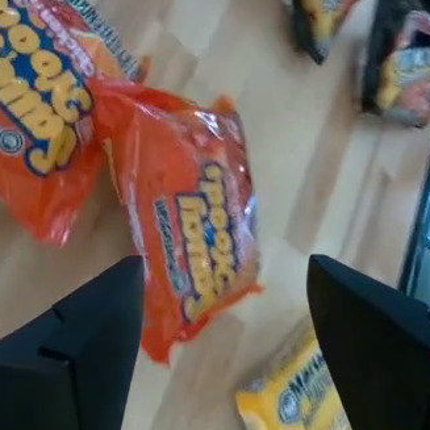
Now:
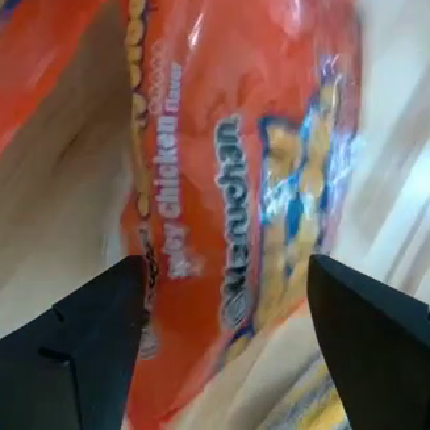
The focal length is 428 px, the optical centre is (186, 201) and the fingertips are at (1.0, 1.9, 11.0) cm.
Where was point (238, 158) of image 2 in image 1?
[166, 215]
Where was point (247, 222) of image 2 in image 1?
[174, 244]
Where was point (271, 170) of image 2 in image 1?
[186, 217]
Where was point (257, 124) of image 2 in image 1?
[172, 196]
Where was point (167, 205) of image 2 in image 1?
[137, 242]
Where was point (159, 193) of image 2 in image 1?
[133, 237]
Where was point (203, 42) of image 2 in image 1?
[138, 167]
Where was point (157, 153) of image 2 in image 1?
[130, 219]
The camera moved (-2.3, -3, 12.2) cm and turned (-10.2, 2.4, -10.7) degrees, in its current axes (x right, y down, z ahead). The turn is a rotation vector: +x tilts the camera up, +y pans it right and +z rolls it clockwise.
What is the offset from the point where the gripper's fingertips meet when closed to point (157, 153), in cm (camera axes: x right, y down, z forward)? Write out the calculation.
Match in image 1: (130, 219)
Lens distortion: too large to triangulate
Depth by eye ≈ 9.2 cm
Right of the camera = (x - centre x) · depth / focal length = (157 - 186) · 9.2 / 428 = -0.6 cm
Down from the camera = (y - centre y) · depth / focal length = (153 - 201) · 9.2 / 428 = -1.0 cm
From the fingertips = (right, down, depth) - fingertips = (-0.6, -1.0, 9.2) - (1.0, 1.9, 11.0) = (-1.6, -2.9, -1.8) cm
Is that point where the fingertips would close? no
